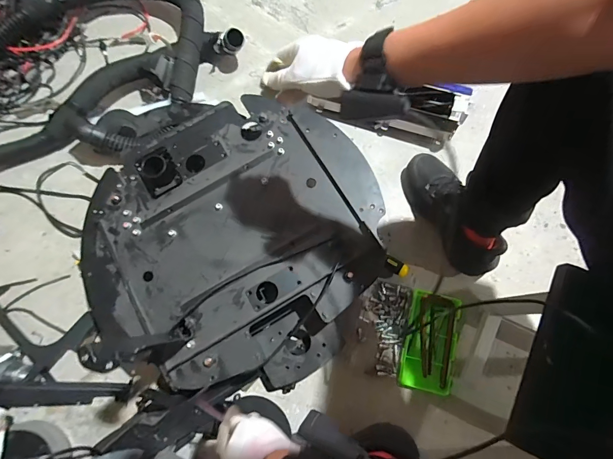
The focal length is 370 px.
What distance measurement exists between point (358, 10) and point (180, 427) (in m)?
1.030

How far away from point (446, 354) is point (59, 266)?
821mm

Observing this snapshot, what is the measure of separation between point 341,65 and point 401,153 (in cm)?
46.8

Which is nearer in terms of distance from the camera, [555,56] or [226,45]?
[555,56]

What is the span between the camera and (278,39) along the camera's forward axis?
0.962 metres

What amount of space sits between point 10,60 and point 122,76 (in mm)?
306

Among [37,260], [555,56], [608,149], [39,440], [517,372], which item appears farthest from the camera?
[37,260]

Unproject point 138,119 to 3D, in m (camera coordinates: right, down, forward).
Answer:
(-0.382, -0.250, 0.829)

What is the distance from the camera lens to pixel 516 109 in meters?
0.429

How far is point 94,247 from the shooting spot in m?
0.694

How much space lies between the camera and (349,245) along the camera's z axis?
0.658 metres

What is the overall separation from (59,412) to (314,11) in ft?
3.547

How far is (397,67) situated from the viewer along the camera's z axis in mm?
371

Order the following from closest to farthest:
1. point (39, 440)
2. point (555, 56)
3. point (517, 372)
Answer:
point (555, 56) → point (39, 440) → point (517, 372)

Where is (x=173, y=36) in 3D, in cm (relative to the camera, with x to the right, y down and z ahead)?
(-33.5, -48.8, 92.3)

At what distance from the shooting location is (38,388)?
2.159 feet

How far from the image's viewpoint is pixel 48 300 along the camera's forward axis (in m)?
0.756

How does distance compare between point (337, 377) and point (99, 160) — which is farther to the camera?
point (99, 160)

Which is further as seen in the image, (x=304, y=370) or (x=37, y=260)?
(x=37, y=260)

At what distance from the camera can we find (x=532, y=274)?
766mm

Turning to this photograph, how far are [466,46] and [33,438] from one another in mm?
874

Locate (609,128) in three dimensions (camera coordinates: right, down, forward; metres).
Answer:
(0.329, -0.109, 0.397)

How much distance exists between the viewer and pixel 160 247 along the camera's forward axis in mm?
688
